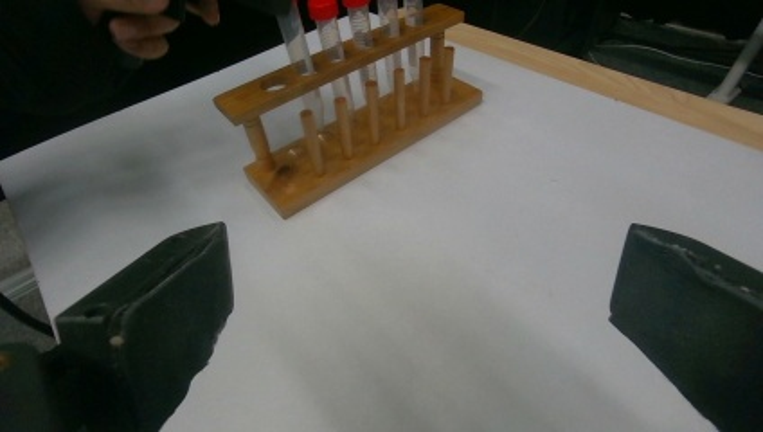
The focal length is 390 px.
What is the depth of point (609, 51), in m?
1.675
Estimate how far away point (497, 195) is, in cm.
31.9
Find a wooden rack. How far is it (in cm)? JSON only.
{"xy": [297, 173], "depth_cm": 33.1}
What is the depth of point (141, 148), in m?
0.399
